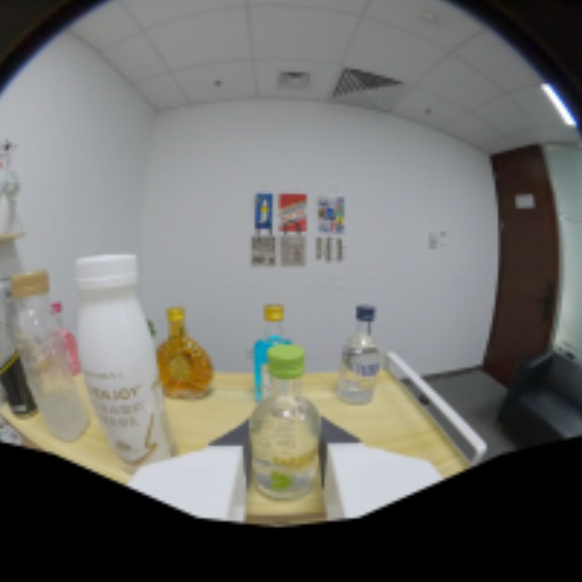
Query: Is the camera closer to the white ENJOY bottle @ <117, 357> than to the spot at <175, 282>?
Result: yes
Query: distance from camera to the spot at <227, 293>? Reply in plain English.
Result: In this image, the depth of the spot at <227, 293> is roughly 6ft.
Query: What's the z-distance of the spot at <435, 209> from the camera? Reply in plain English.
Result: The scene depth at the spot at <435, 209> is 6ft.
